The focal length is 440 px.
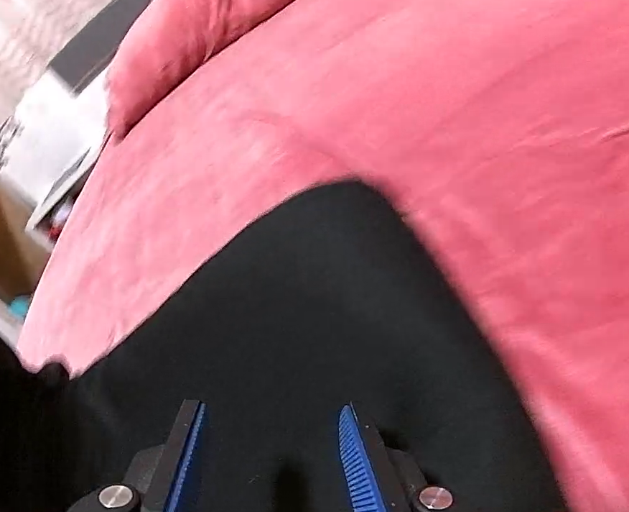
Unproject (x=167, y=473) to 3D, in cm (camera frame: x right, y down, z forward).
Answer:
(-3.0, 4.5, 7.9)

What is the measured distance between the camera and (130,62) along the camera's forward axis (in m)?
1.037

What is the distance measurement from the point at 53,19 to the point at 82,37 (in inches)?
7.36

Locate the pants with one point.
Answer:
(289, 312)

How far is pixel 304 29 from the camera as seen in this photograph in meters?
0.667

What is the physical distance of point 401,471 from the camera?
0.280 ft

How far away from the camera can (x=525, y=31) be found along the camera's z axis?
28.8 cm

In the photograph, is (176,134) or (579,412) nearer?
(579,412)

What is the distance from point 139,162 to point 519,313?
70.5 centimetres

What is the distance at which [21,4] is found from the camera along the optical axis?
4.495 ft

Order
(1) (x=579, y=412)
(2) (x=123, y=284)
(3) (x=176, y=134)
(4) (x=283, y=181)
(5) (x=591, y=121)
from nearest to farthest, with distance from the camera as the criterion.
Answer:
(1) (x=579, y=412), (5) (x=591, y=121), (4) (x=283, y=181), (2) (x=123, y=284), (3) (x=176, y=134)

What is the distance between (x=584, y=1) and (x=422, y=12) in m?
0.196

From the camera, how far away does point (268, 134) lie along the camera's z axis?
41.8 centimetres

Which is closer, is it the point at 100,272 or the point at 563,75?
the point at 563,75

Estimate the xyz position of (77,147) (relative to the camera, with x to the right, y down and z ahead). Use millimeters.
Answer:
(-1063, -520, 1756)

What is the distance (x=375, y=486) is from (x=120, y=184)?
28.78 inches

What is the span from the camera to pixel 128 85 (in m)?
1.046

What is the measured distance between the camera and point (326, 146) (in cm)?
33.4
